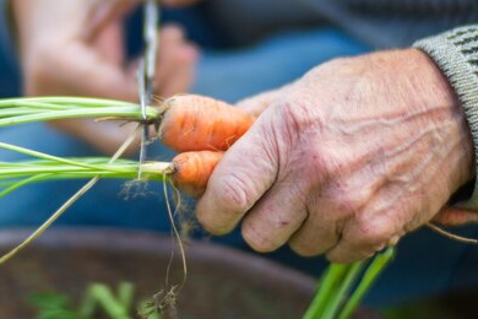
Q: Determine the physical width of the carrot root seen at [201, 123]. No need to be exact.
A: My estimate is 2 centimeters.
